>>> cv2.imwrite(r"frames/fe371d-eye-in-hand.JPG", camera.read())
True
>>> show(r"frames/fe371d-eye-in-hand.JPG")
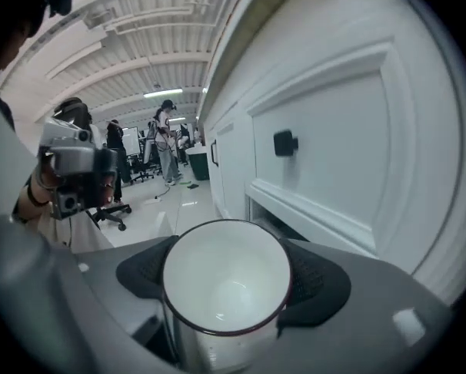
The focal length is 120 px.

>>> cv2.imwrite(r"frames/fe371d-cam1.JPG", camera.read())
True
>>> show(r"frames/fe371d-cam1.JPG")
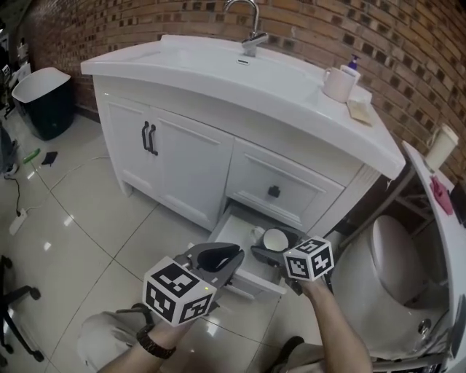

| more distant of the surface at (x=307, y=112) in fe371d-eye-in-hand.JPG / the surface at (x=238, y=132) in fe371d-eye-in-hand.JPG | The surface at (x=238, y=132) in fe371d-eye-in-hand.JPG |
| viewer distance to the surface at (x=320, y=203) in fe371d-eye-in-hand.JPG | 11.0 cm |
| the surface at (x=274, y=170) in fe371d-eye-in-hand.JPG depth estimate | 17.8 cm |
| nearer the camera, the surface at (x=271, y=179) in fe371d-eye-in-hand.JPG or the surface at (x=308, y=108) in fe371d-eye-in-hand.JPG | The surface at (x=308, y=108) in fe371d-eye-in-hand.JPG |
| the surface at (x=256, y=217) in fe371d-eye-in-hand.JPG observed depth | 29.9 cm |
